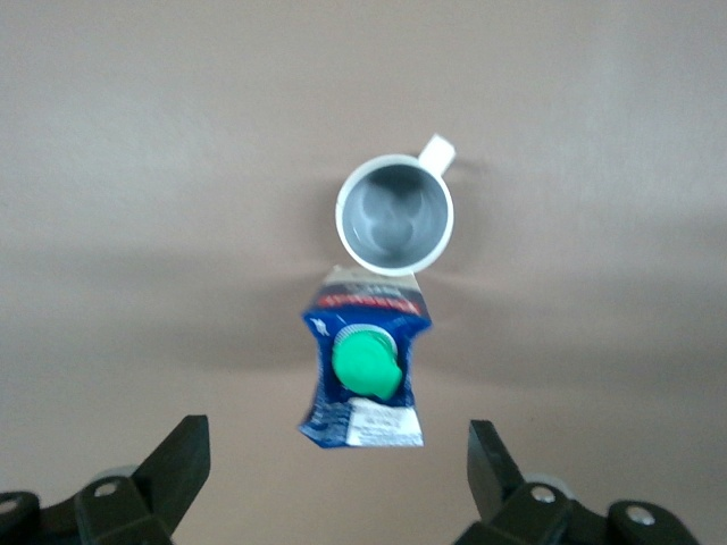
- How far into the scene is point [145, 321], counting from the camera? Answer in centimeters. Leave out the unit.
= 43.0
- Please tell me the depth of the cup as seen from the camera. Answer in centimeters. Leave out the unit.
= 40.4
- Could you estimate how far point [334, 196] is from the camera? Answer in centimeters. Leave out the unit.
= 40.5
